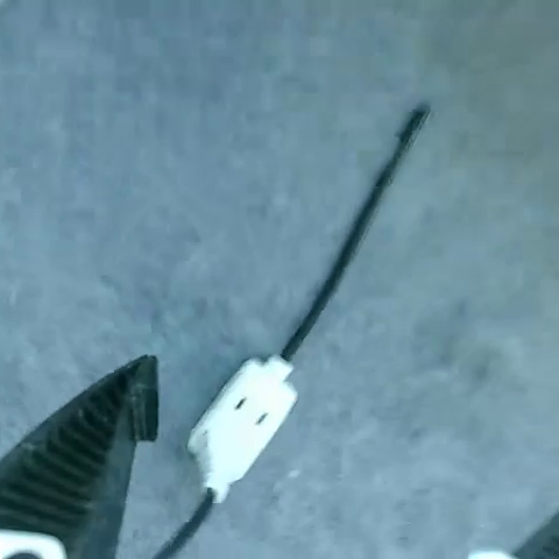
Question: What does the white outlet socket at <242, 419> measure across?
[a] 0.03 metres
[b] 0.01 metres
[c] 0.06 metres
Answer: a

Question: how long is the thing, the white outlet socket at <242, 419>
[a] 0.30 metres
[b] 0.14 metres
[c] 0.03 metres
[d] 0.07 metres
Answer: d

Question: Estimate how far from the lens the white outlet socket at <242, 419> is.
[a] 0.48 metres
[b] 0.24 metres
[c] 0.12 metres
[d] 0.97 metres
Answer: b

